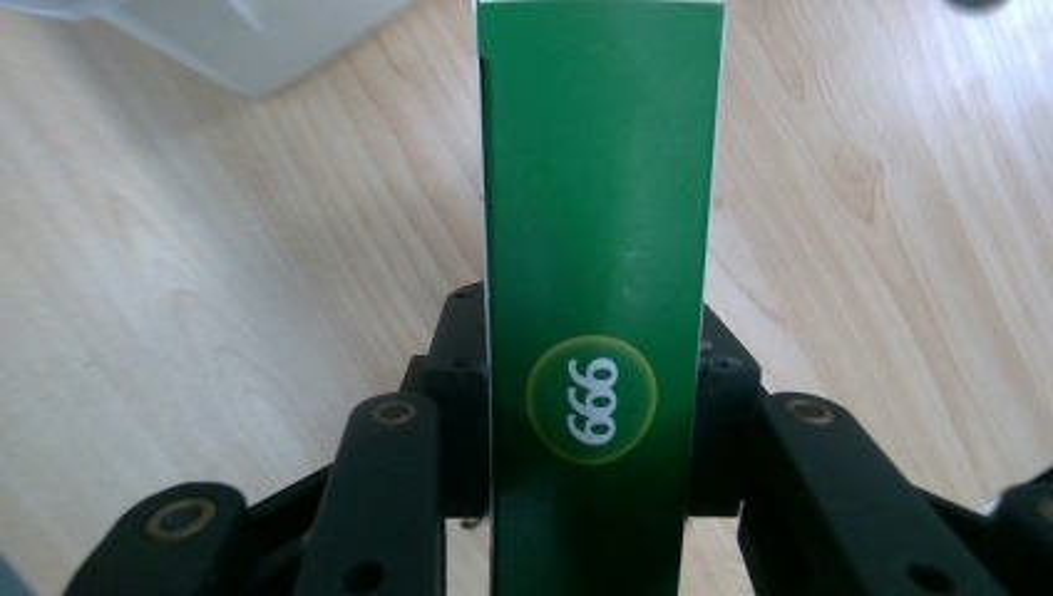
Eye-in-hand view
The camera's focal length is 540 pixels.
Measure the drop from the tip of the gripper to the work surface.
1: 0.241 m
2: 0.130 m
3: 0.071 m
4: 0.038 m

2: 0.130 m

